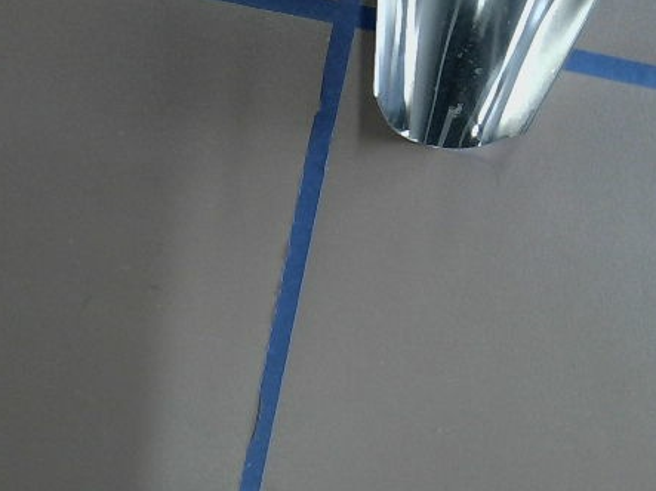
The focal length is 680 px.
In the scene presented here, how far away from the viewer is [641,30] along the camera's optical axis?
32.4cm

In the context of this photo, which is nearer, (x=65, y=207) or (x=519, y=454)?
(x=65, y=207)

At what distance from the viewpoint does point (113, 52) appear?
305mm

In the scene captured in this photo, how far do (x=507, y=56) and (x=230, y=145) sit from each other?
4.88 inches

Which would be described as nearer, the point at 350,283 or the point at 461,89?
the point at 461,89

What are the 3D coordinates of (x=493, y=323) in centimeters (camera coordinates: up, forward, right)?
(-3.7, 33.0, 7.8)

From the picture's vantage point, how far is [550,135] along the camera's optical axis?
32.5 cm

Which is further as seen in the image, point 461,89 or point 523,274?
point 523,274

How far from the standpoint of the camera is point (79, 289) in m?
0.31

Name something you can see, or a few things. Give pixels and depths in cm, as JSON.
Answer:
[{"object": "metal scoop", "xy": [484, 30], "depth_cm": 29.3}]

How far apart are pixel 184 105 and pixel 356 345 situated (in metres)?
0.14

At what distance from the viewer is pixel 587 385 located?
336 mm

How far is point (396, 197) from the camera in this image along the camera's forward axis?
0.32m

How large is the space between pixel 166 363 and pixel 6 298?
81 millimetres

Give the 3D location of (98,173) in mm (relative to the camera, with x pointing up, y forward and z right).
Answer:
(33, 308, -105)

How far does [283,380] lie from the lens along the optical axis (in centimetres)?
32.3

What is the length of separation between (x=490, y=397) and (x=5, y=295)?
235 mm

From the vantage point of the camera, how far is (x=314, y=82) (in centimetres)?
31.4
